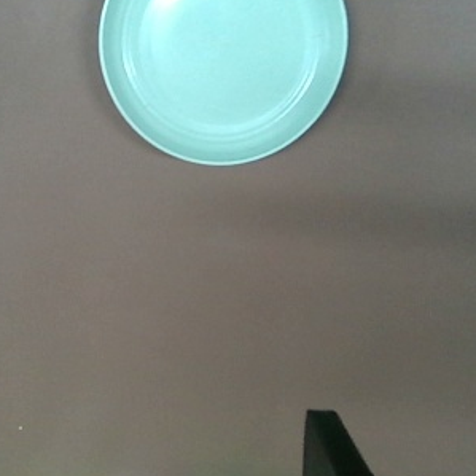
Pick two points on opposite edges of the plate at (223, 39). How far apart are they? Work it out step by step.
Actual span ≈ 19.7 cm
Edge pixels: (99, 38), (346, 38)
Span in the image = 346 - 99 = 247 px
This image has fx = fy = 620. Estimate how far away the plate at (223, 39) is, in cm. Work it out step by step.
Depth = focal length * actual span / span in the image = 620 * 19.7 / 247 = 49.4 cm
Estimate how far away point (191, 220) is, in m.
0.570
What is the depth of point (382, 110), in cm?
52.9
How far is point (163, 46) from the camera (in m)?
0.518
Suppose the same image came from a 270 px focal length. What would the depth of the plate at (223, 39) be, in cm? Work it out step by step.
Depth = focal length * actual span / span in the image = 270 * 19.7 / 247 = 21.5 cm
